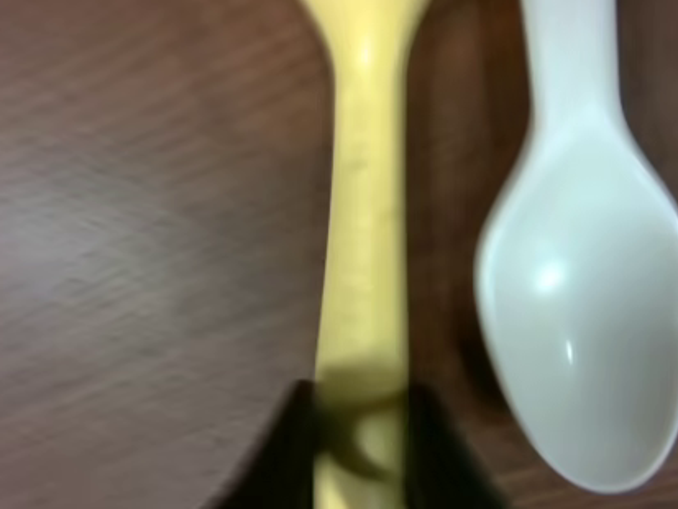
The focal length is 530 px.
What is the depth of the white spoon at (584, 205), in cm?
7.9
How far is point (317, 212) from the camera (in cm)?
9.9
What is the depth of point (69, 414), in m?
0.114
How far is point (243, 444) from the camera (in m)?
0.108
